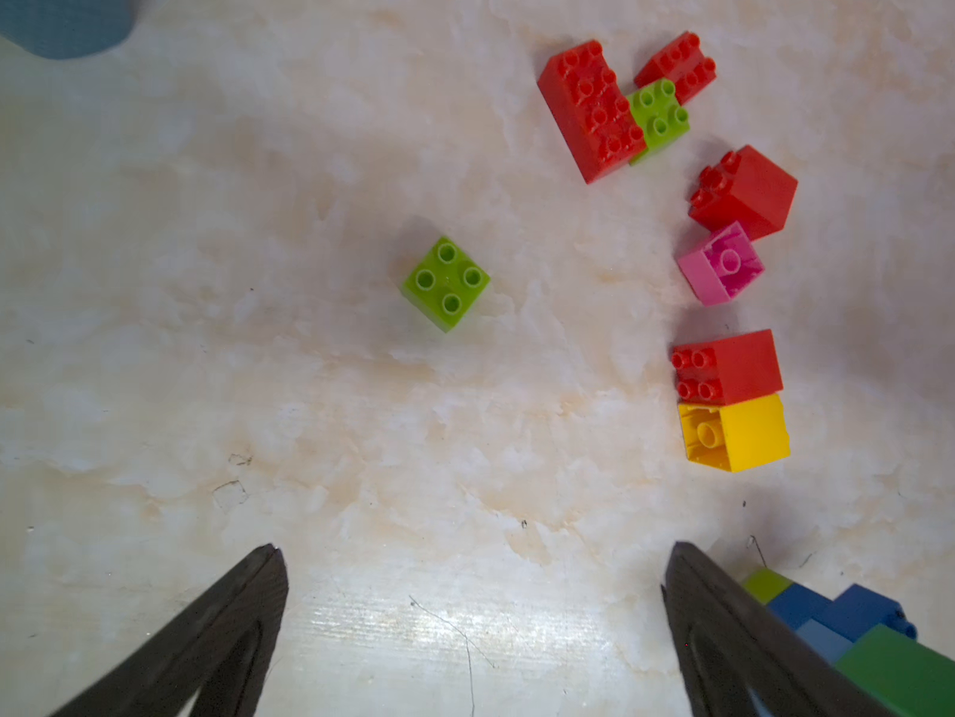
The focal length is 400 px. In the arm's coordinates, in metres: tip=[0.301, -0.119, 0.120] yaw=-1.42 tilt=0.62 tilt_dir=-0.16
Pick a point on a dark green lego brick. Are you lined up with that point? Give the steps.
Dark green lego brick: at (916, 681)
Going straight down, the gripper lands at: (422, 478)
Gap right in the image ≈ 0.186 m
Gap up in the image ≈ -0.067 m
Image right, in the arm's axes = (cos(yaw), sin(yaw)) = (cos(-1.42), sin(-1.42)) = (0.150, -0.989)
Image up, in the arm's axes = (-sin(yaw), cos(yaw)) = (0.989, 0.150)
Move = gap right × image right + gap up × image up = 0.186 × (0.150, -0.989) + (-0.067) × (0.989, 0.150) = (-0.038, -0.194) m
New position = tip + move = (0.301, -0.119) + (-0.038, -0.194) = (0.263, -0.313) m
Length of the move = √((-0.038)² + (-0.194)²) = 0.198 m
Lined up (within 0.02 m)? 0.198 ≥ 0.02, so no
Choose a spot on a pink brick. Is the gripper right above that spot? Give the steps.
Pink brick: at (721, 265)
Going straight down, the gripper lands at: (422, 478)
Gap right in the image ≈ 0.164 m
Gap up in the image ≈ 0.106 m
Image right, in the arm's axes = (cos(yaw), sin(yaw)) = (cos(-1.42), sin(-1.42)) = (0.150, -0.989)
Image up, in the arm's axes = (-sin(yaw), cos(yaw)) = (0.989, 0.150)
Move = gap right × image right + gap up × image up = 0.164 × (0.150, -0.989) + 0.106 × (0.989, 0.150) = (0.129, -0.146) m
New position = tip + move = (0.301, -0.119) + (0.129, -0.146) = (0.430, -0.265) m
Length of the move = √(0.129² + (-0.146)²) = 0.195 m
Lined up (within 0.02 m)? 0.195 ≥ 0.02, so no
